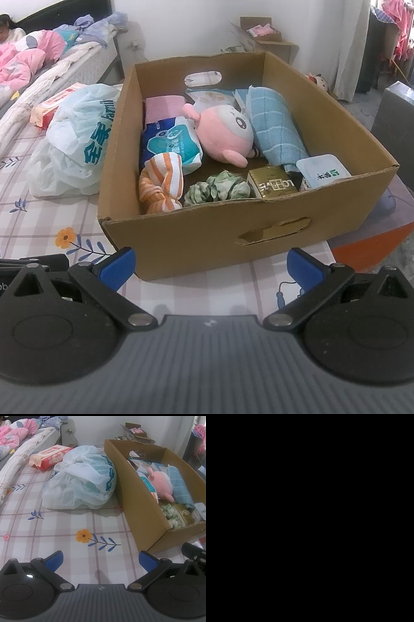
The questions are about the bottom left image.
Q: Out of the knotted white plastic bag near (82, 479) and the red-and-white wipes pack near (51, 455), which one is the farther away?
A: the red-and-white wipes pack
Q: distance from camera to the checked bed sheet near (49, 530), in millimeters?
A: 263 mm
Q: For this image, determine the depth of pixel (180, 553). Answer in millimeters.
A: 250 mm
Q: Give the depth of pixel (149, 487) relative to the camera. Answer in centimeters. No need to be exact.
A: 30 cm
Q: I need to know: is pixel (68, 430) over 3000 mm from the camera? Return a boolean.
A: false
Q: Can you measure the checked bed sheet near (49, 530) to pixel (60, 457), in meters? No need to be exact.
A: 0.35 m
